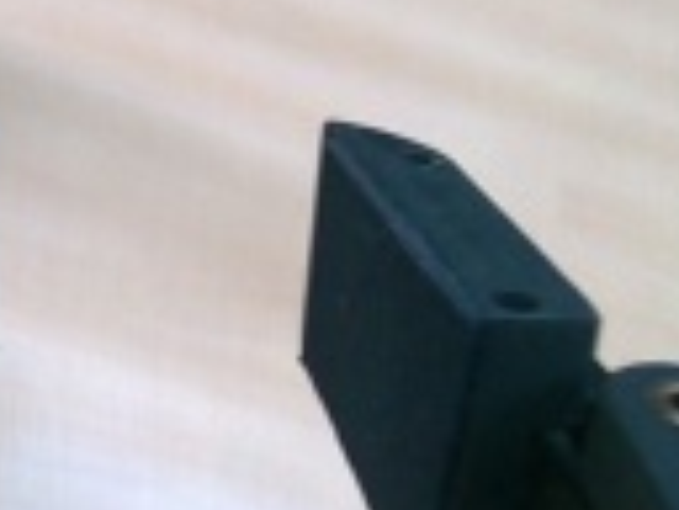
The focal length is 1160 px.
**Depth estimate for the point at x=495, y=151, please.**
It's roughly 0.309 meters from the lens.

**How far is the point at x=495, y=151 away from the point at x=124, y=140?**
I get 0.095 meters.

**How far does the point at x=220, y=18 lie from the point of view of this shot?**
Roughly 0.319 meters.

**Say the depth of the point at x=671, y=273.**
The point at x=671, y=273 sits about 0.294 meters away.

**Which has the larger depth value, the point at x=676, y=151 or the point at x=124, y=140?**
the point at x=676, y=151

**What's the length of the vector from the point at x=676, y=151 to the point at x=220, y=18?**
I'd say 0.124 meters.

